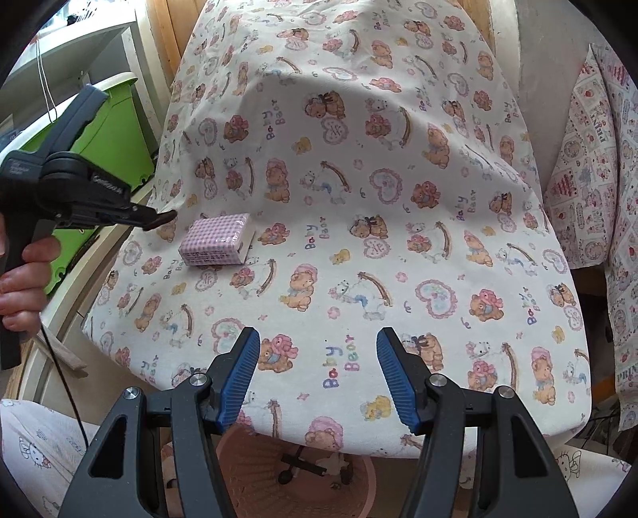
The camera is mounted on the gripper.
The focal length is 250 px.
Let me check the distance from the spot at column 254, row 440 to the spot at column 404, row 245. I need it in cm.
40.3cm.
Please report the distance between the lens and the spot at column 153, row 292. I need it in cm.
23.0cm.
Give me the depth of the spot at column 404, row 245. I need it in cm.
21.9cm.
Any idea how far the spot at column 289, row 83 is from the spot at column 297, row 259 in cm?
17.2cm.
